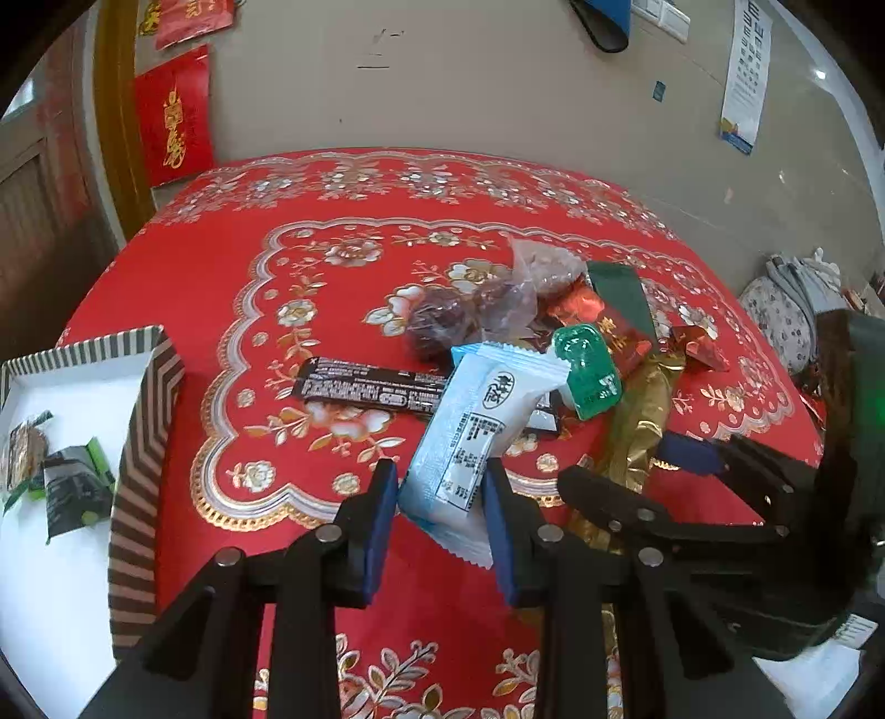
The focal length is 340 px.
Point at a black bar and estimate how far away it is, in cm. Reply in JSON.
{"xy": [364, 384], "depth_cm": 17.4}
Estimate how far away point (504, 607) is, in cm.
12.1
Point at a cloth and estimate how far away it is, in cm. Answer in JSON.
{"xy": [682, 204], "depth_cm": 61.0}
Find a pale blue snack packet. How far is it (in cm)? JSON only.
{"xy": [475, 432], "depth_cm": 11.4}
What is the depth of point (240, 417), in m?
0.159
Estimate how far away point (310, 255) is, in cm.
25.1
